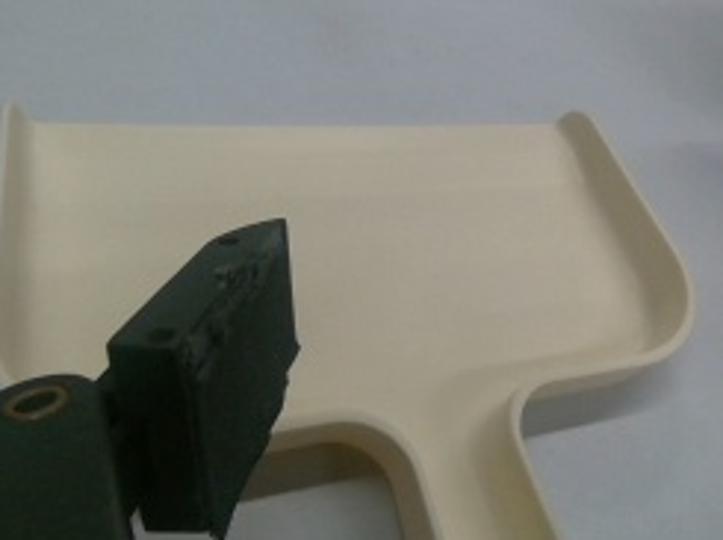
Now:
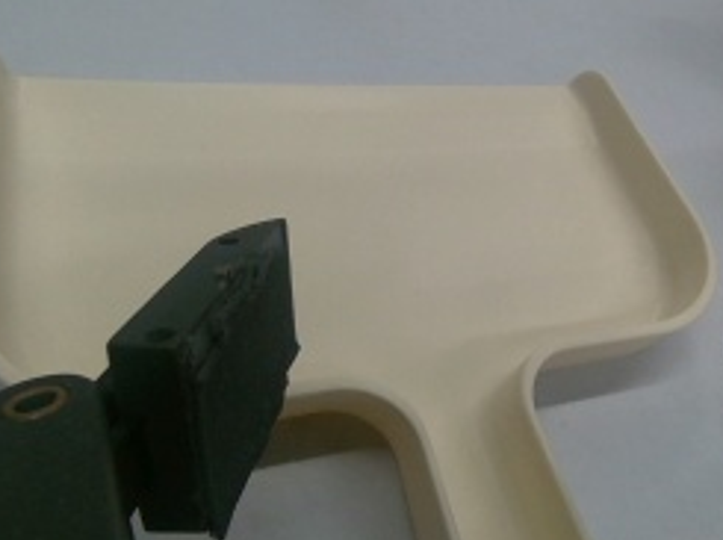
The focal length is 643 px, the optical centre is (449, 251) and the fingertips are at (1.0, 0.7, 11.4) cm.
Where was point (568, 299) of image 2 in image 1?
[554, 332]
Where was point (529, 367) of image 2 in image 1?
[518, 397]
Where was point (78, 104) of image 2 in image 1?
[90, 148]
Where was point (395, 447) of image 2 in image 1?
[390, 476]
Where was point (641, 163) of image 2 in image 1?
[624, 200]
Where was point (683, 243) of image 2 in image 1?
[664, 277]
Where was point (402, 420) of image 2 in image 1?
[396, 449]
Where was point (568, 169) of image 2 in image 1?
[554, 206]
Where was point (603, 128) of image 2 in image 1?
[589, 166]
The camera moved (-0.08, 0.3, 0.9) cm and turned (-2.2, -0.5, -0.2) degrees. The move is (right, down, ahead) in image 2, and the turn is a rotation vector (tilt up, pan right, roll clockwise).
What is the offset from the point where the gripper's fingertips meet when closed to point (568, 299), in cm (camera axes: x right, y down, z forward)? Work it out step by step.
Match in image 1: (554, 332)
Lens distortion: small
Corrected for the turn = (554, 332) rotated by (2.2, 0.5, 0.2) degrees = (559, 308)
Parallax in x = 559 - 568 = -9 px, too small to triangulate
Depth ~ 17.4 cm
Right of the camera = (x - centre x) * depth / focal length = (568 - 449) * 17.4 / 643 = 3.2 cm
Down from the camera = (y - centre y) * depth / focal length = (299 - 251) * 17.4 / 643 = 1.3 cm
Offset = (right, down, depth) - fingertips = (3.2, 1.3, 17.4) - (1.0, 0.7, 11.4) = (2.2, 0.6, 6.0) cm
Is that point where the fingertips would close? no
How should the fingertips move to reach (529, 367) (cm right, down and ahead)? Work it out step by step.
Match in image 1: (518, 397)
Lens distortion: small
Corrected for the turn = (518, 397) rotated by (2.2, 0.5, 0.2) degrees = (523, 372)
Parallax in x = 523 - 529 = -6 px, too small to triangulate
Depth ~ 13.7 cm
Right of the camera = (x - centre x) * depth / focal length = (529 - 449) * 13.7 / 643 = 1.7 cm
Down from the camera = (y - centre y) * depth / focal length = (367 - 251) * 13.7 / 643 = 2.5 cm
Offset = (right, down, depth) - fingertips = (1.7, 2.5, 13.7) - (1.0, 0.7, 11.4) = (0.7, 1.8, 2.3) cm
Is that point where the fingertips would close? no
